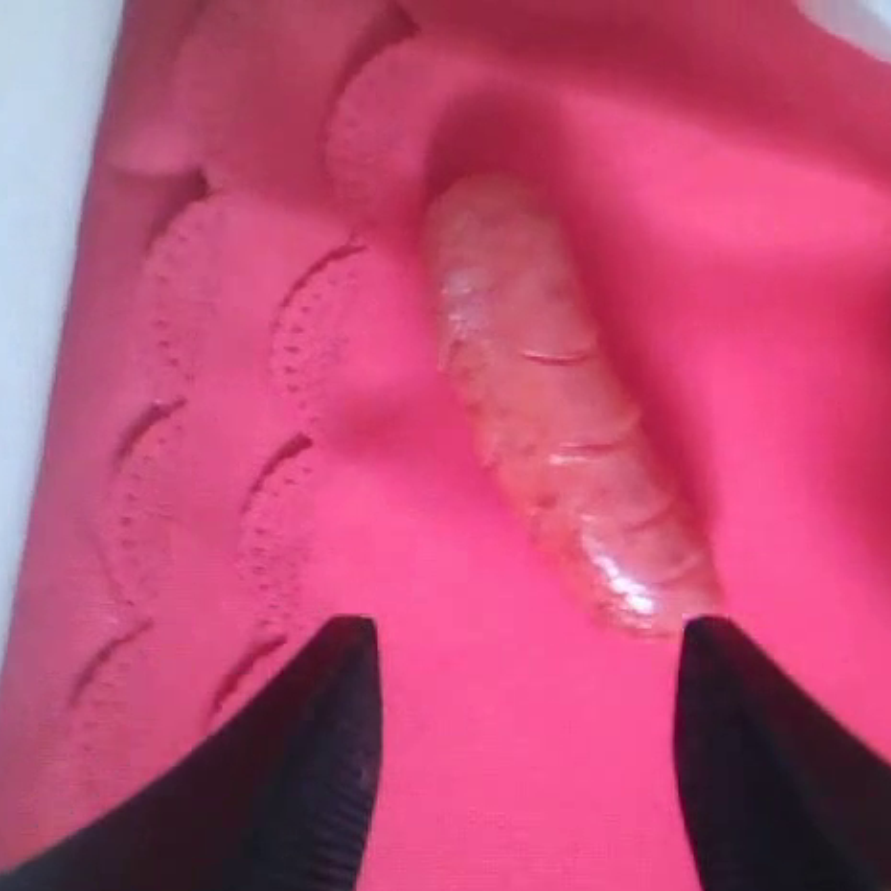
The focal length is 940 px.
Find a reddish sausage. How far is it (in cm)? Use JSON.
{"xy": [547, 462], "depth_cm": 16.1}
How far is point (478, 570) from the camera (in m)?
0.186
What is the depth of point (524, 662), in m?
0.191
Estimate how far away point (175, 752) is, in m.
0.175
